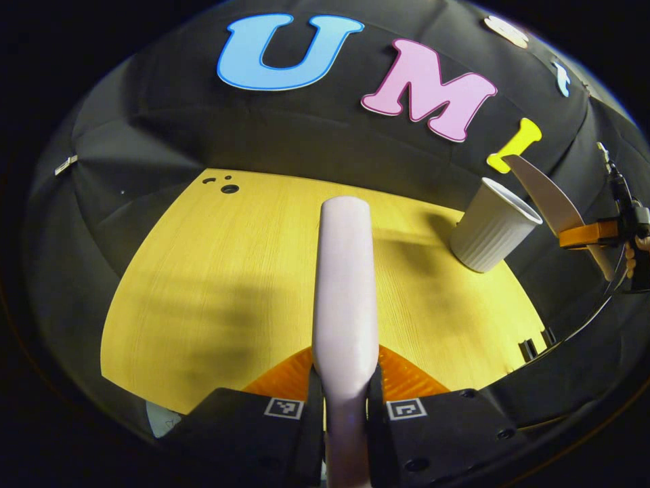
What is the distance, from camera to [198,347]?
25.4cm

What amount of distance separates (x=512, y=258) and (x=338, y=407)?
94.3cm

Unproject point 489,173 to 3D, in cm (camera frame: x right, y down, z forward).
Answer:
(60.9, -31.0, 59.6)

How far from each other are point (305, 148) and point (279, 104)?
0.18 meters

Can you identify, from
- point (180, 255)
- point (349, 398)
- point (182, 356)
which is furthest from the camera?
point (180, 255)

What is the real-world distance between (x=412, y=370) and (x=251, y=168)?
0.72 metres

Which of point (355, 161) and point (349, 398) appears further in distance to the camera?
point (355, 161)

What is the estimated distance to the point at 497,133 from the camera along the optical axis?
0.45m

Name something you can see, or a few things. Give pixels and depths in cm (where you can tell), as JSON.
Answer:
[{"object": "small pale broom", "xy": [343, 285], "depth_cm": 11.1}, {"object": "dustpan", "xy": [546, 200]}, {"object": "yellow table", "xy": [235, 272], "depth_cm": 37.9}, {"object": "bin", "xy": [492, 227], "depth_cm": 43.8}]

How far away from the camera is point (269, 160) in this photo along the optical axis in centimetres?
62.5

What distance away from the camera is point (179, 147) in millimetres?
521

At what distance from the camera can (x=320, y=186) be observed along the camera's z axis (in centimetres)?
68.7

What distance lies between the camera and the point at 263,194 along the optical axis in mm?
588

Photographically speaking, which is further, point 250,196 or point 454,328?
point 250,196

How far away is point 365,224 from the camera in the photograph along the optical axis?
13.5 centimetres

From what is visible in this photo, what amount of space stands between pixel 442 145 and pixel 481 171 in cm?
21.3

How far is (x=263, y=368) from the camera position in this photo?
0.848ft

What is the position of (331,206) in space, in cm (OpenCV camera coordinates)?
(0.4, -2.8, 14.0)
